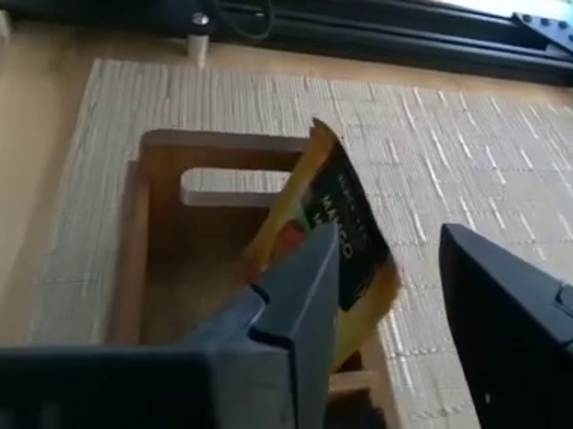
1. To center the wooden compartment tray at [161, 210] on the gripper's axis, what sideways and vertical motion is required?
left by 8.2 cm, down by 2.7 cm
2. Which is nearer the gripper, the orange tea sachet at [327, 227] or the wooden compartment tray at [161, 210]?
orange tea sachet
